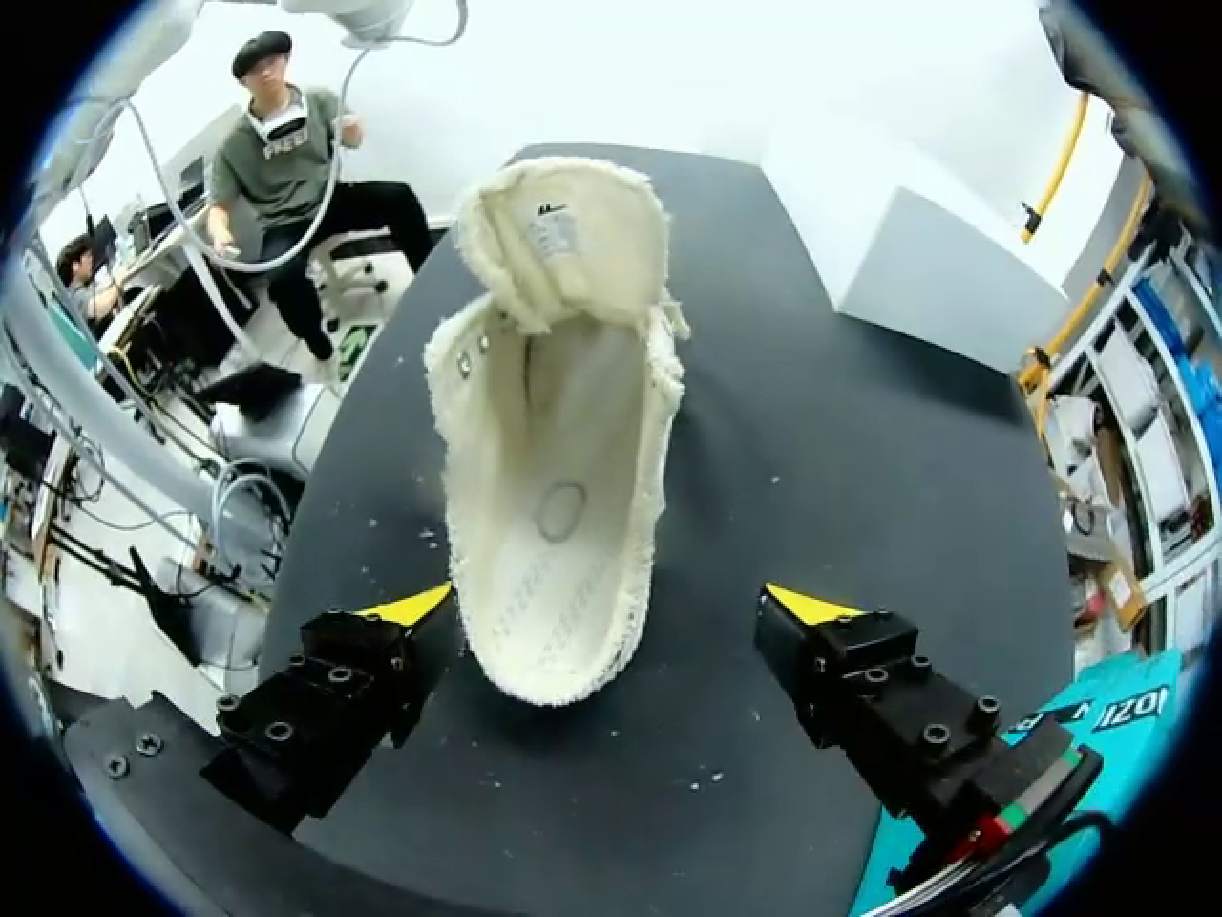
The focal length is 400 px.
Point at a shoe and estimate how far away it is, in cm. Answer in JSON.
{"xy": [552, 478], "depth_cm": 20.9}
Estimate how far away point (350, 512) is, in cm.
20.0
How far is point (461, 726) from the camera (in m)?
0.15
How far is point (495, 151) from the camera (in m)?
1.18
